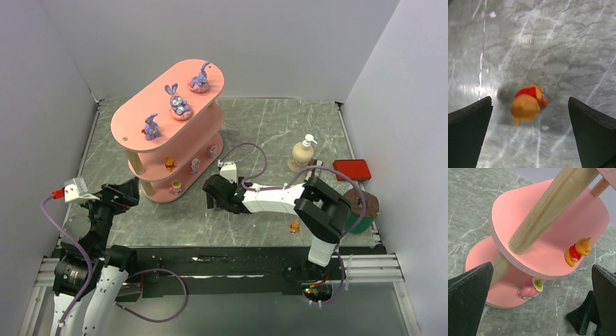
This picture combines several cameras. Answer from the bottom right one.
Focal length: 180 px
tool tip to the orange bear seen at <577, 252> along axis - 9.0 centimeters.
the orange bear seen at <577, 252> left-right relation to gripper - Right.
